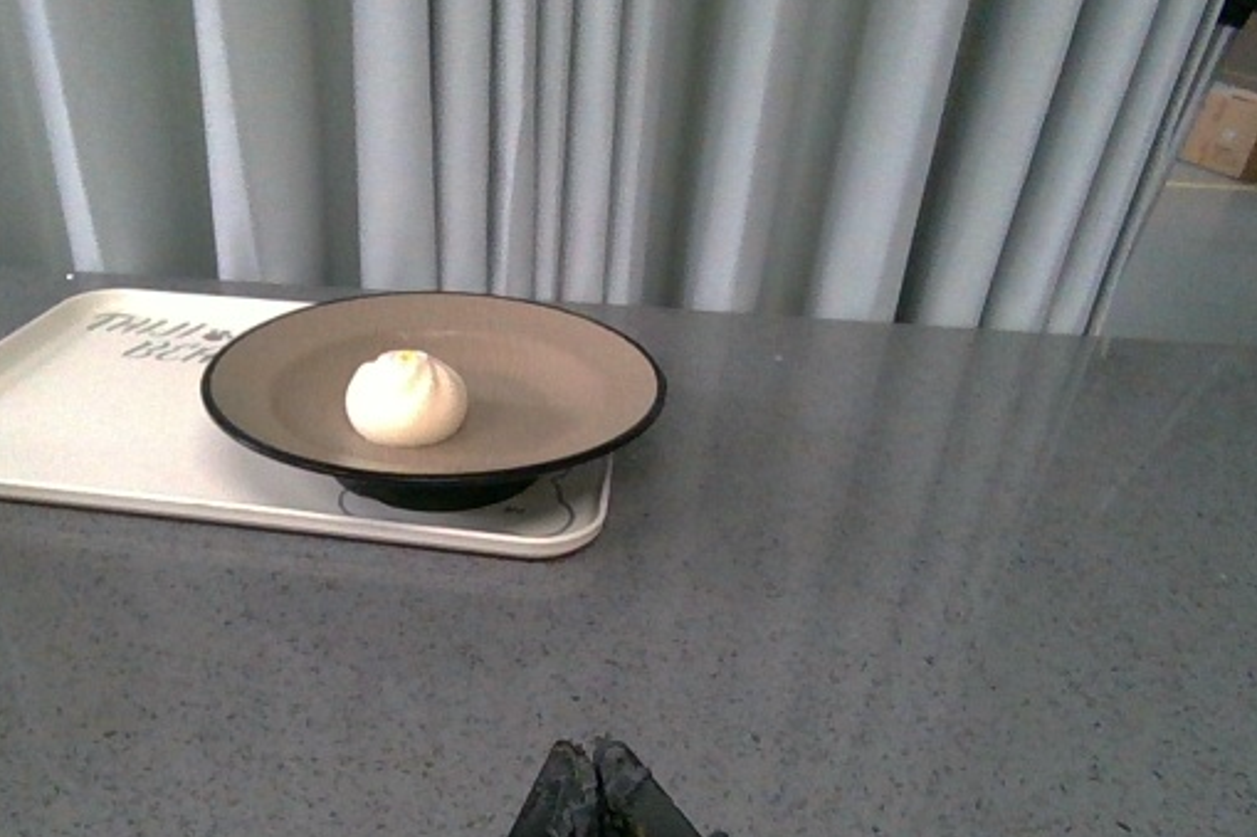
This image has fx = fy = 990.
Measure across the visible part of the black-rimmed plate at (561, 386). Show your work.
True span ≈ 21.1 cm
Edge pixels: (203, 401), (663, 401)
Apparent span = 663 - 203 = 460 px
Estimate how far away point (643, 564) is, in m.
0.429
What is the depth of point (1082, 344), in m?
0.670
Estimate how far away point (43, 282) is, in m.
0.741
